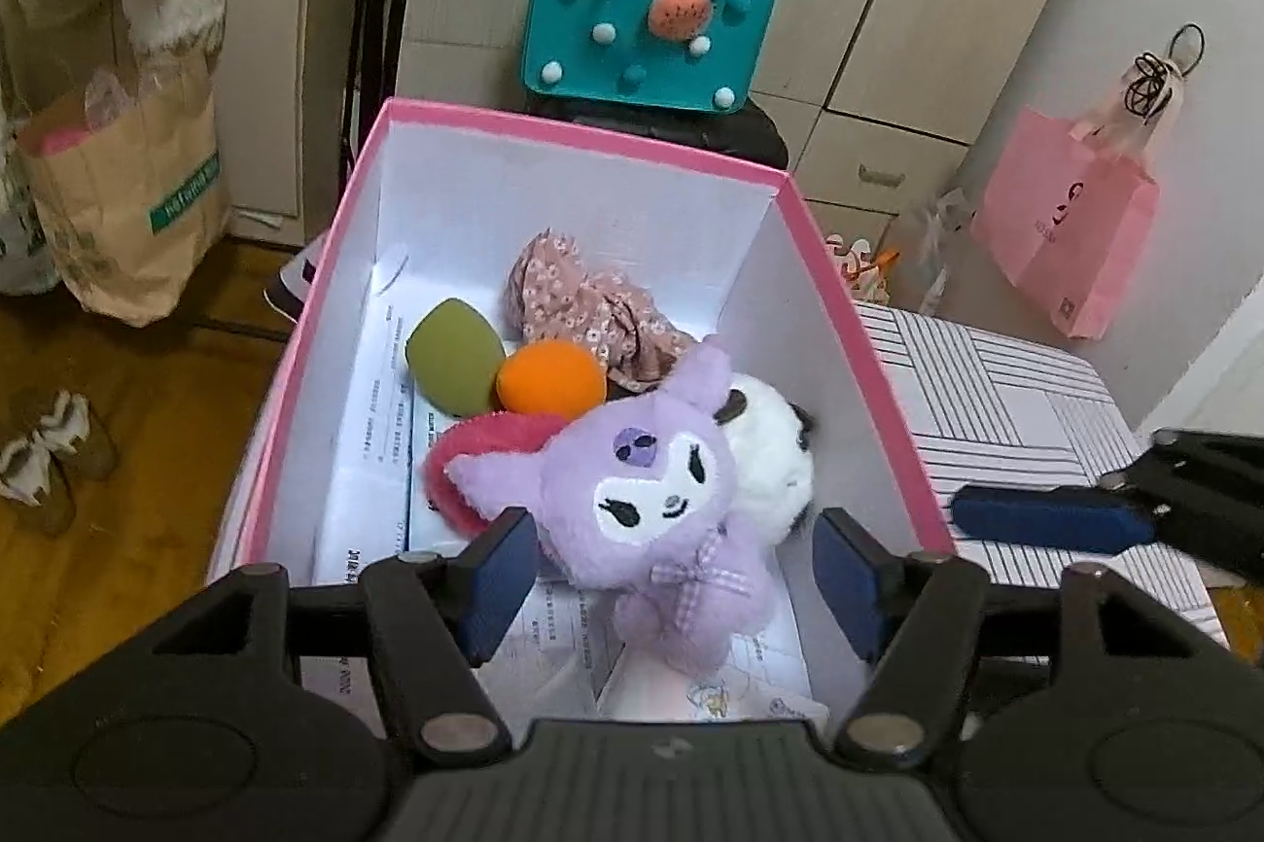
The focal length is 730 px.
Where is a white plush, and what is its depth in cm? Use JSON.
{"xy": [772, 454], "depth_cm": 27.1}
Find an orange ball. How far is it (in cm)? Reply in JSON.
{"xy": [553, 380], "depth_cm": 26.5}
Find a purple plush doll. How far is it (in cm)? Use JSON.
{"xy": [649, 502], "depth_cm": 22.6}
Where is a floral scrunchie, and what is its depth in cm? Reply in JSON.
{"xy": [582, 307], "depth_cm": 30.8}
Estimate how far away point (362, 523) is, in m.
0.260
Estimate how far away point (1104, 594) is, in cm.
7.8
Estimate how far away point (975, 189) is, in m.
1.223
